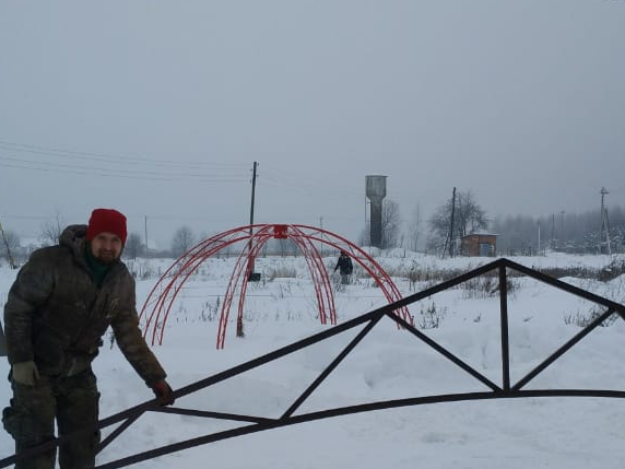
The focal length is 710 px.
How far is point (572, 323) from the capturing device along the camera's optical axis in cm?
1141

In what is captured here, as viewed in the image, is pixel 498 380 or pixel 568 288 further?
pixel 498 380

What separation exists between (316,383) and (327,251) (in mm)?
56912

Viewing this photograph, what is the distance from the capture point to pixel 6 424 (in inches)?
171

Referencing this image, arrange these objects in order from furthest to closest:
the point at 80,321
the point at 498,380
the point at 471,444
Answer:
the point at 498,380
the point at 471,444
the point at 80,321

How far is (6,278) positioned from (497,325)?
1805cm

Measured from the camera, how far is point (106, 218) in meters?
4.44

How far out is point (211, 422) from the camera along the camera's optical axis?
6.78 meters

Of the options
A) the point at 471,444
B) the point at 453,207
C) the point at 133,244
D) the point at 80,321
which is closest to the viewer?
the point at 80,321

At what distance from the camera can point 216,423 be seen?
22.4ft

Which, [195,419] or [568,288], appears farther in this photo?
[195,419]

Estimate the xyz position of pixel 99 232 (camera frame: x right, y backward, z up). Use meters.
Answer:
(-1.27, -4.45, 0.00)

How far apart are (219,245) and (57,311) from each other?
6106 mm

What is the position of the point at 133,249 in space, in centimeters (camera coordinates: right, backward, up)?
(-1510, -6241, -148)

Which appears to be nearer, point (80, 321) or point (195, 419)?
point (80, 321)

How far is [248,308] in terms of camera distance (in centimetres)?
1730

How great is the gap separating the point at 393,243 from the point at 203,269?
43.3 metres

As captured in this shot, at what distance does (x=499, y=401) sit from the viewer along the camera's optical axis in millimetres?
7460

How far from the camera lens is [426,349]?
889 centimetres

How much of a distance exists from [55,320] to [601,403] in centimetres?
575

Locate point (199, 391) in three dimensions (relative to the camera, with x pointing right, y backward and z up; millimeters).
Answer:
(-1182, -7431, -1657)

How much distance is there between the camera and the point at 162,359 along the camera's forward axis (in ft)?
26.5

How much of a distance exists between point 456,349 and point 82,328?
598 cm
